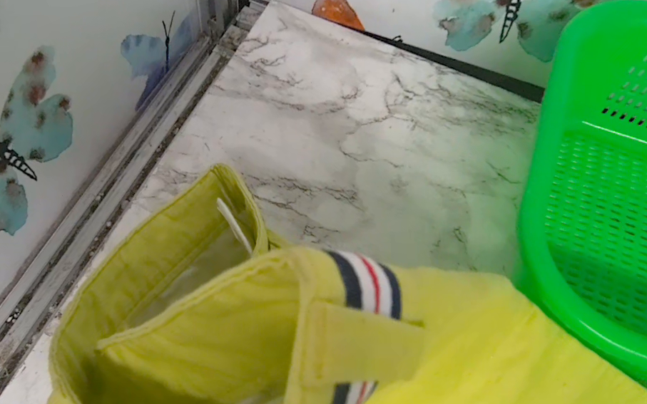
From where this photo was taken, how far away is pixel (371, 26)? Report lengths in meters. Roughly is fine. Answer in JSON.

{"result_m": 0.51}

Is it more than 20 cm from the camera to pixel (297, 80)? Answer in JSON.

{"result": true}

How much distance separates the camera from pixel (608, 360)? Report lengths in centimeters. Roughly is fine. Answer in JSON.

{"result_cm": 30}

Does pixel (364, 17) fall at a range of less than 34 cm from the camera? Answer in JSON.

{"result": false}

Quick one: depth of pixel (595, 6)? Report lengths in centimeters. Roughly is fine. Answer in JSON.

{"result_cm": 40}

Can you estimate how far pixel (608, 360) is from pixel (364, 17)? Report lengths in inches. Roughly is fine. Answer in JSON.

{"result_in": 14}

